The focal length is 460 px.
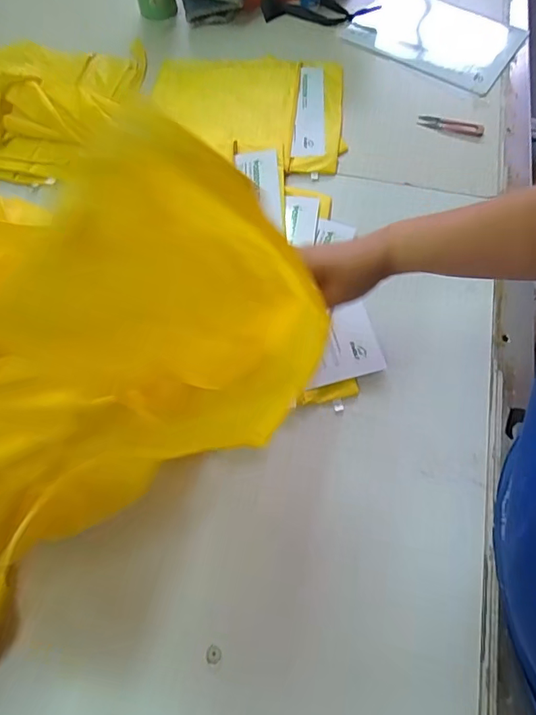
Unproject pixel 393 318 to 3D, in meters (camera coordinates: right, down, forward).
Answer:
(0.154, -0.049, 0.557)

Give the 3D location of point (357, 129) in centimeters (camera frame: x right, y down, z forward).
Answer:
(14.5, -36.8, 69.7)

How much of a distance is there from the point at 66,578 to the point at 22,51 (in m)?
0.83

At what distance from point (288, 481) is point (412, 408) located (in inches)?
6.46

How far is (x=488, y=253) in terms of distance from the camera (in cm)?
39.1

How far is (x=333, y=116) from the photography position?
697 mm

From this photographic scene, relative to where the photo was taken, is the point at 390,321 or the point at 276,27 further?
the point at 276,27

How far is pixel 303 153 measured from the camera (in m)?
0.69

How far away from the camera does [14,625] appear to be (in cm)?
50.3

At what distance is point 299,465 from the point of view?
0.54 metres

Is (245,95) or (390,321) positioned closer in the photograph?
(390,321)

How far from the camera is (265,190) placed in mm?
631

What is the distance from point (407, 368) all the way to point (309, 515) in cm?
19.8

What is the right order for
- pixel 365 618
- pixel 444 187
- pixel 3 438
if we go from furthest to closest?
pixel 444 187, pixel 365 618, pixel 3 438

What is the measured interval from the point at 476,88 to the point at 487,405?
1.886 feet

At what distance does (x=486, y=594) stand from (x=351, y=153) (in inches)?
23.32

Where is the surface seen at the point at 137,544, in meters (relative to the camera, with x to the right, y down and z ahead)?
(-0.139, 0.197, 0.536)

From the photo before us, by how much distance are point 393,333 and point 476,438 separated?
0.483ft

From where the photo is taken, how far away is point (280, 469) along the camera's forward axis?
53.7 cm

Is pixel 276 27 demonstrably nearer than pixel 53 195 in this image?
No

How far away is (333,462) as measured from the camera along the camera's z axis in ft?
1.75

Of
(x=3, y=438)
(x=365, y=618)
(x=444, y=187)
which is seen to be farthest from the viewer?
(x=444, y=187)

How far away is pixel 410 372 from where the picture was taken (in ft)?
1.80
